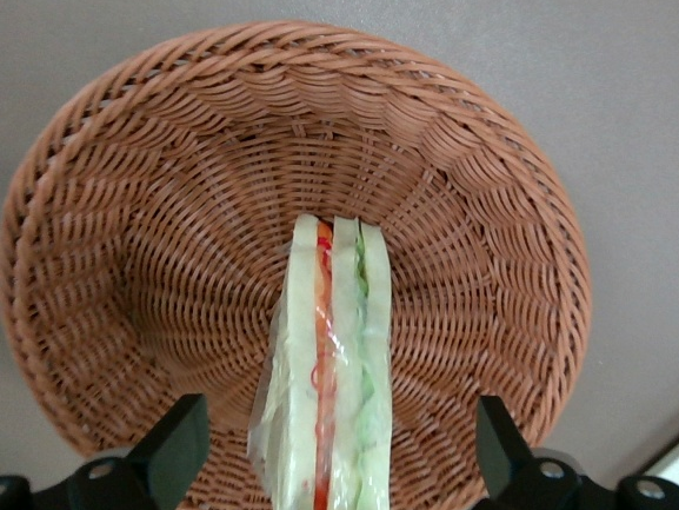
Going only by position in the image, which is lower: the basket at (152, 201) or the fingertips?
the fingertips
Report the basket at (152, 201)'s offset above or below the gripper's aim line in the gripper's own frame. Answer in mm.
67 up
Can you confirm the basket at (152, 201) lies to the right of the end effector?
no
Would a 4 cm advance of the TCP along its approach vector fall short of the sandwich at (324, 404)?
no
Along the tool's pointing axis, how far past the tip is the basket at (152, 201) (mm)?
101
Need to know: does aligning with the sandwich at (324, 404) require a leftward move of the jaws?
yes
